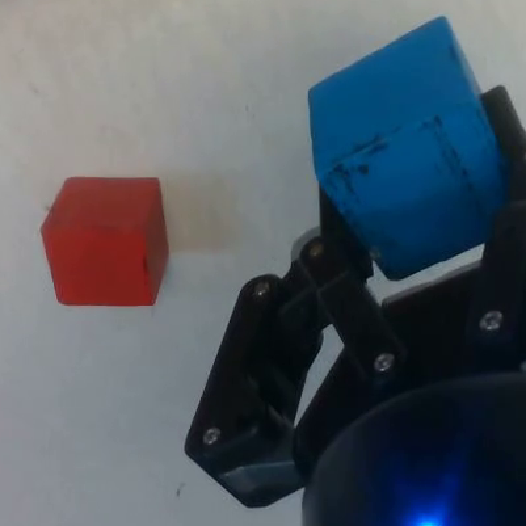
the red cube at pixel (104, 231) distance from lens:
38.3 centimeters
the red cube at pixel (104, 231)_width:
6.5 centimeters
